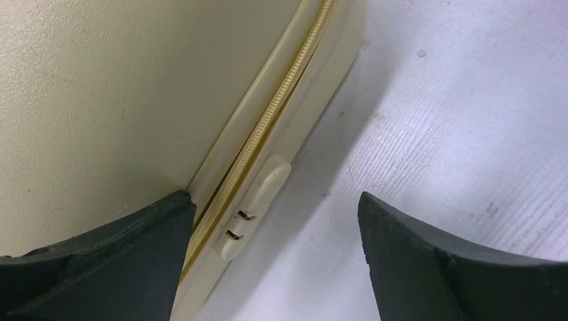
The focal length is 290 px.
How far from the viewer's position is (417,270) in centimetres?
8.0

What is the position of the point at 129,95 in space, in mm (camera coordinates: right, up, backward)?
(-58, 26, -109)

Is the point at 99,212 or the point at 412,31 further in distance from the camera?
the point at 412,31

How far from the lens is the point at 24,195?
0.348 feet

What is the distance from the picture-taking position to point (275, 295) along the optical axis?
272mm

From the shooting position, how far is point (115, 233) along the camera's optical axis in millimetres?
91

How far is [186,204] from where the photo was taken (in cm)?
13.7

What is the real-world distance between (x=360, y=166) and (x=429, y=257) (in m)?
0.174

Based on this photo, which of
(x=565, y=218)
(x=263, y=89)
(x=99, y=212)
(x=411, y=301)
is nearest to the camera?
(x=411, y=301)

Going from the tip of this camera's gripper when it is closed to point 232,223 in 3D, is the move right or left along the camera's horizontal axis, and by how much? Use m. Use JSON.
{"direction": "left", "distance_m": 0.025}

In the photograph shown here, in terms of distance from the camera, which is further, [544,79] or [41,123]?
[544,79]

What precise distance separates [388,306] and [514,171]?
0.517 feet

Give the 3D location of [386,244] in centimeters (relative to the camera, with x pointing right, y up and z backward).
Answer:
(3.8, -2.9, -10.5)

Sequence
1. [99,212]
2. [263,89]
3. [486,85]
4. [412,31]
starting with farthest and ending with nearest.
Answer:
[412,31] → [486,85] → [263,89] → [99,212]

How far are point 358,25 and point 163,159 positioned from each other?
0.159 metres

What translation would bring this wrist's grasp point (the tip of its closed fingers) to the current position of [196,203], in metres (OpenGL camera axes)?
(-0.040, -0.004, -0.002)

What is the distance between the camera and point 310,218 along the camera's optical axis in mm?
260

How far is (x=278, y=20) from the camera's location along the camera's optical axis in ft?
0.437

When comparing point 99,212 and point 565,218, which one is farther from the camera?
point 565,218

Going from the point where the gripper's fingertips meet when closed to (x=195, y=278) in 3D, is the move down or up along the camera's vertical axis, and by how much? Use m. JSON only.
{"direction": "down", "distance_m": 0.056}

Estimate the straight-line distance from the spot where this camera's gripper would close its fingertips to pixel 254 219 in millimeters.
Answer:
40

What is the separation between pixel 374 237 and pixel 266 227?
0.172 m

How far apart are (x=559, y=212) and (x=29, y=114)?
282 millimetres

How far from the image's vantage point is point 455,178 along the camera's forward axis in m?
0.211

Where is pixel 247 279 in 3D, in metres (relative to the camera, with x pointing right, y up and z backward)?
(-0.035, -0.114, -0.287)

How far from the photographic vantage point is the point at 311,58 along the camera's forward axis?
15.7cm

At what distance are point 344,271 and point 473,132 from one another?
0.147 metres
